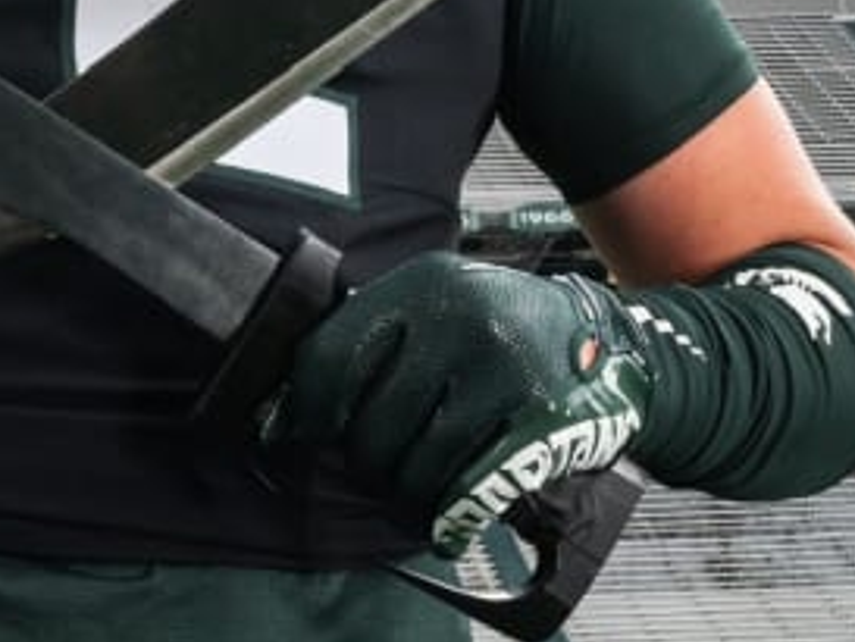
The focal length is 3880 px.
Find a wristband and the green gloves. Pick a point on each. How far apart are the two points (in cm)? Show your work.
Wristband: pixel (768, 377), depth ~ 167.0 cm
Green gloves: pixel (468, 389), depth ~ 150.4 cm
Difference across the image ~ 15.0 cm
Depth difference = 167.0 - 150.4 = 16.6 cm
Total distance = sqrt(difference across the image**2 + depth difference**2) = sqrt(15.0**2 + 16.6**2) = 22.4 cm
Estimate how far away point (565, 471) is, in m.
1.54
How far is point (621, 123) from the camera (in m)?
1.80
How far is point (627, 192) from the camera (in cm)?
181.0
